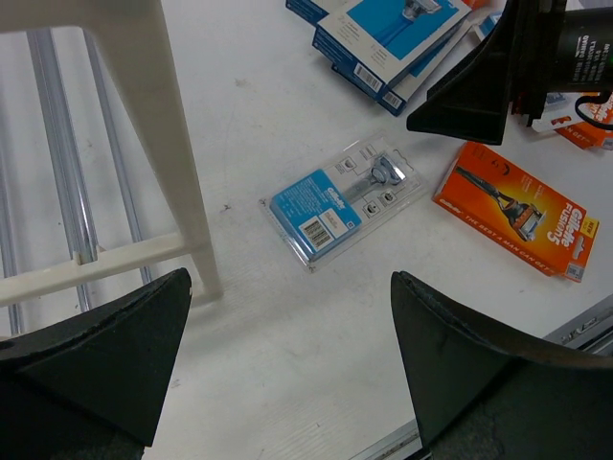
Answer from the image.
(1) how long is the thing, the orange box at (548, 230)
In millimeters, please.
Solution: 202 mm
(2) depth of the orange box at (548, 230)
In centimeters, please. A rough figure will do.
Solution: 46 cm
